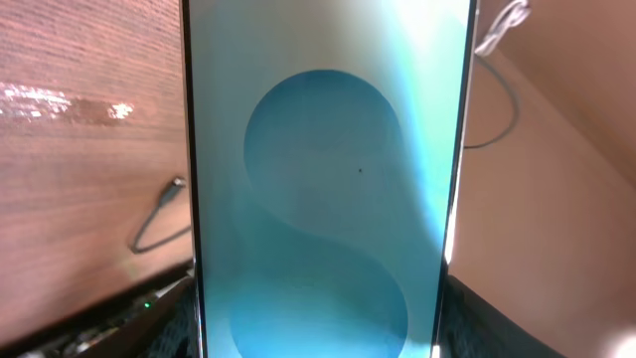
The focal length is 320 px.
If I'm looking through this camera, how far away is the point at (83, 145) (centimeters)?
17.1 centimeters.

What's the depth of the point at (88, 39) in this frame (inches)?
4.9 inches.

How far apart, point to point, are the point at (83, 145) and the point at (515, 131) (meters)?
0.820 meters.

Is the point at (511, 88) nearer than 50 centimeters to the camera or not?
Nope.

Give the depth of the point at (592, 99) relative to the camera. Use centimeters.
61.8 centimeters.

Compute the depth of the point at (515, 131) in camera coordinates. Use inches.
29.2 inches.

